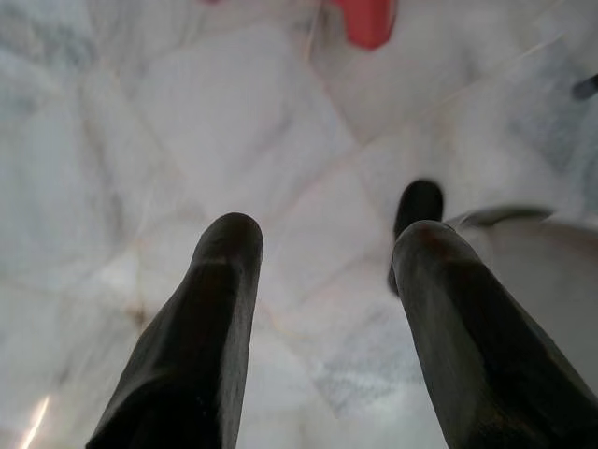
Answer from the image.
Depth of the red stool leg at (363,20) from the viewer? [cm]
roughly 52.7 centimeters
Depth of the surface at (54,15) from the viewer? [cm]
roughly 68.0 centimeters
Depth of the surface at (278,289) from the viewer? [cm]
roughly 65.8 centimeters
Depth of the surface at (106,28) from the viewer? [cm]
roughly 66.7 centimeters
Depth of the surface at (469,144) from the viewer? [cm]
roughly 60.1 centimeters
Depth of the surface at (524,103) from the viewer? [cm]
roughly 58.6 centimeters
